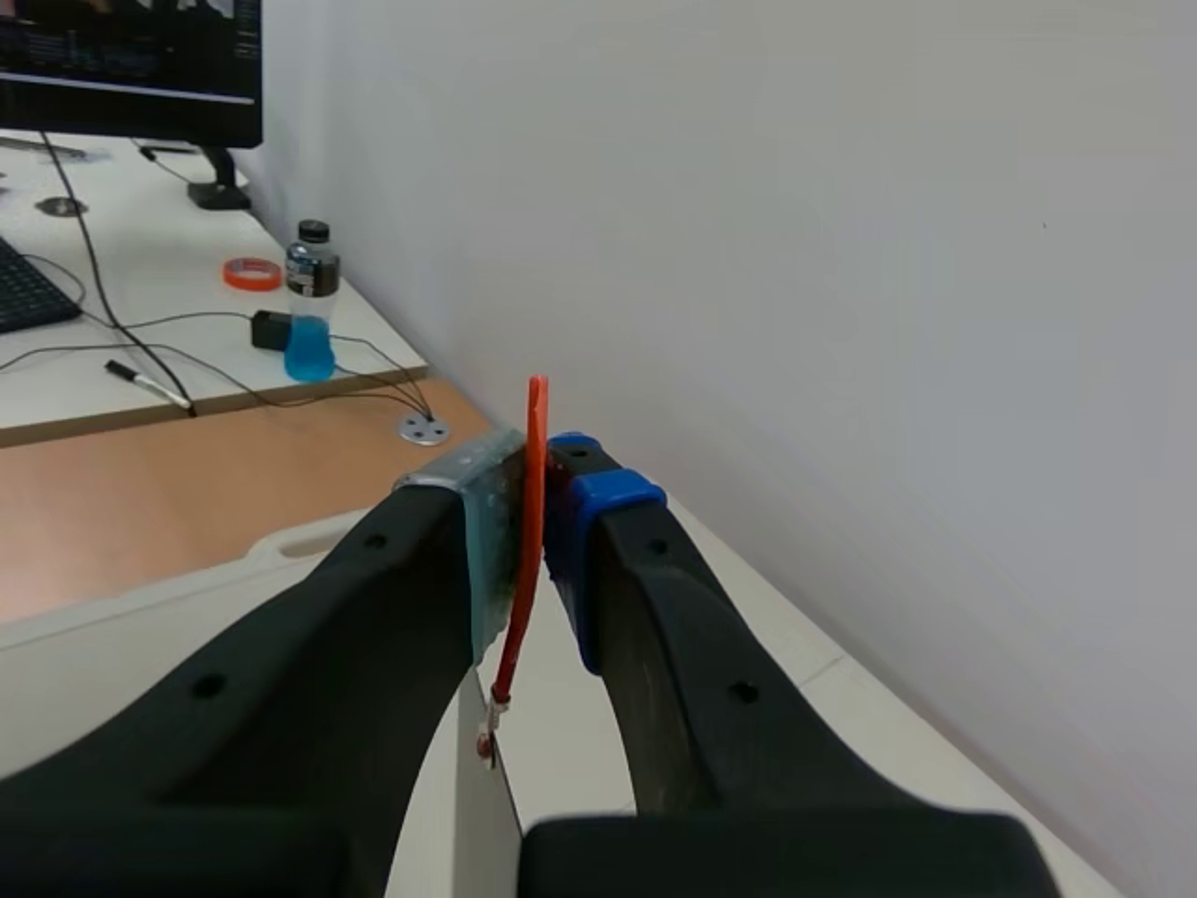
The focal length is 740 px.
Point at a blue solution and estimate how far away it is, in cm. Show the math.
Pixel: (309, 360)
Endpoints: (309, 317), (309, 380)
Size in pixels = 380 - 317 = 63 px
True size ≈ 9.0 cm
Depth = focal length * true size / size in pixels = 740 * 9.0 / 63 = 105.7 cm
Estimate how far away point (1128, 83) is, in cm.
45.8
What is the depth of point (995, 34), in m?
0.505
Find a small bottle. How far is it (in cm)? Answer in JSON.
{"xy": [313, 262], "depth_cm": 94.1}
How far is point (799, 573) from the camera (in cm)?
73.4
